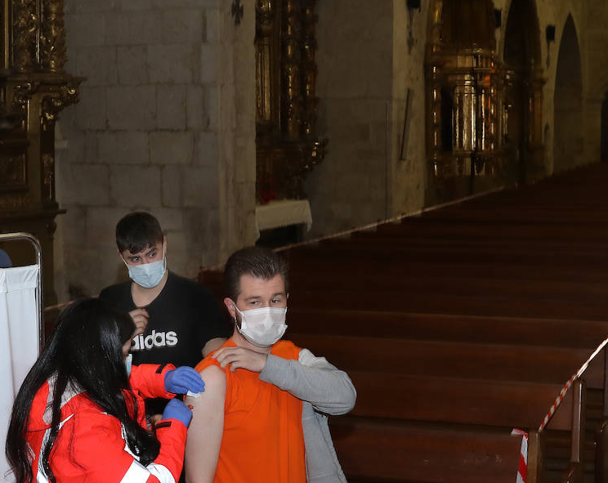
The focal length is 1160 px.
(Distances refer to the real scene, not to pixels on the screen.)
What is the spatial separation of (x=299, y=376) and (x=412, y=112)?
10.9 meters

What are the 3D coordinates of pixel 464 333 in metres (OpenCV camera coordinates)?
(0.79, 0.45, 5.68)

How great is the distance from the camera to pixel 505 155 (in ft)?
62.0

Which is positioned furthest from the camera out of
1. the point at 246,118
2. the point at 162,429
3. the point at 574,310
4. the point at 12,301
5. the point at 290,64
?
the point at 290,64

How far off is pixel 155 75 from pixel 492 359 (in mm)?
4738

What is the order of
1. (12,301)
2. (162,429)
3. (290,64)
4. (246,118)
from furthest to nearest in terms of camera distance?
(290,64) → (246,118) → (12,301) → (162,429)

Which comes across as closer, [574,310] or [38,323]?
[38,323]

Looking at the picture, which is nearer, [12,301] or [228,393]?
[228,393]

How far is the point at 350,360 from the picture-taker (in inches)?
207

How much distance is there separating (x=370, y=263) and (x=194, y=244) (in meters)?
1.67

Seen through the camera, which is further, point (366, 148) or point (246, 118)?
point (366, 148)

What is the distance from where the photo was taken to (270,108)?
11806 mm

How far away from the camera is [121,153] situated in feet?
30.2

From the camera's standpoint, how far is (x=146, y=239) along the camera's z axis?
3470 mm

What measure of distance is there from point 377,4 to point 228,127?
13.9ft

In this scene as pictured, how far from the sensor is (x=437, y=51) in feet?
45.4

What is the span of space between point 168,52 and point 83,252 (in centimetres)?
178

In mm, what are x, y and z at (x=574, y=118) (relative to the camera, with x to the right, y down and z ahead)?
(5510, -2500, 23367)

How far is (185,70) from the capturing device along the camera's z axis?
8852 mm

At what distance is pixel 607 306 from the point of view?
6.32 meters

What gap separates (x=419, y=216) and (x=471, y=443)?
7.32m

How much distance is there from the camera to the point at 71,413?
2464mm

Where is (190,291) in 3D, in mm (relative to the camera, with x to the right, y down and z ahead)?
(-336, 148, 3506)
